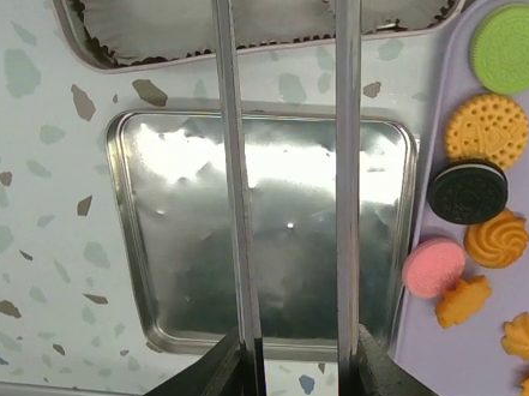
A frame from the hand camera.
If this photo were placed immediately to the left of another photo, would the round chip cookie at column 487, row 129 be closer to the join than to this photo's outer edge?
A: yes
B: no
A
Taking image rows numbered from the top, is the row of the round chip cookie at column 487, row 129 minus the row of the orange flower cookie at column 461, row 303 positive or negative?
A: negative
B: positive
A
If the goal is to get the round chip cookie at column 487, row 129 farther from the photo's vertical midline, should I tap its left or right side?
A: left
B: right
A
